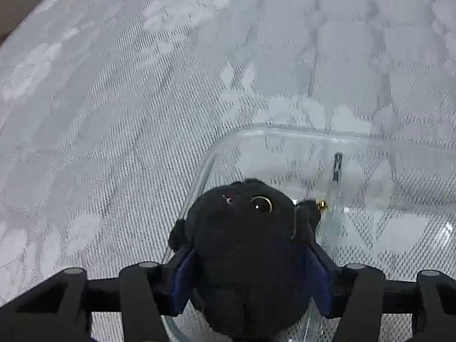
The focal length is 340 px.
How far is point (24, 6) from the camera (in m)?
1.418
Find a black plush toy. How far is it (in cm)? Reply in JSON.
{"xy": [248, 235], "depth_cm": 12.8}
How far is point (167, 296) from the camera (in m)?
0.093
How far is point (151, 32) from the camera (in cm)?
38.9
